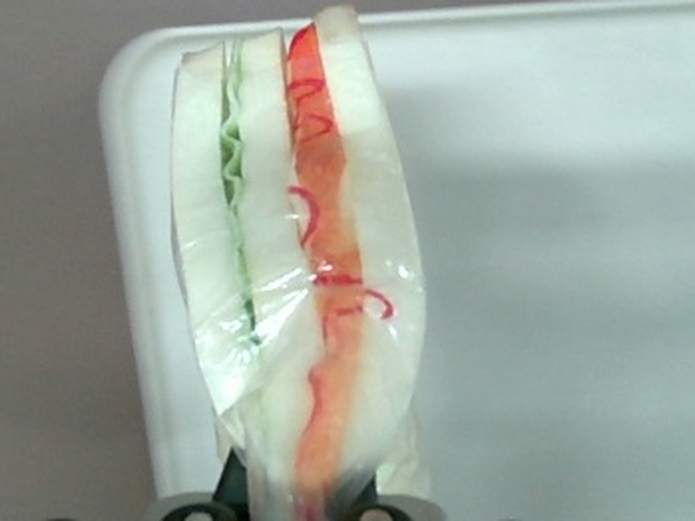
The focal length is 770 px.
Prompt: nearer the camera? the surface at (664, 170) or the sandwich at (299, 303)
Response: the sandwich at (299, 303)

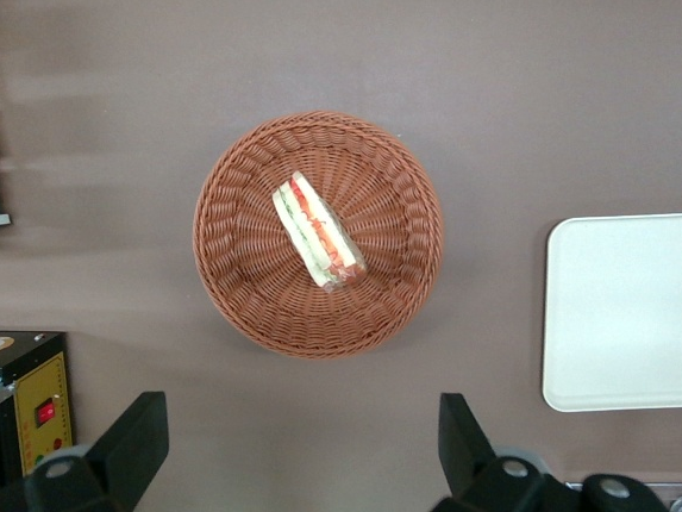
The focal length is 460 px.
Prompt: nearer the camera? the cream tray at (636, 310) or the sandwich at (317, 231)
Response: the sandwich

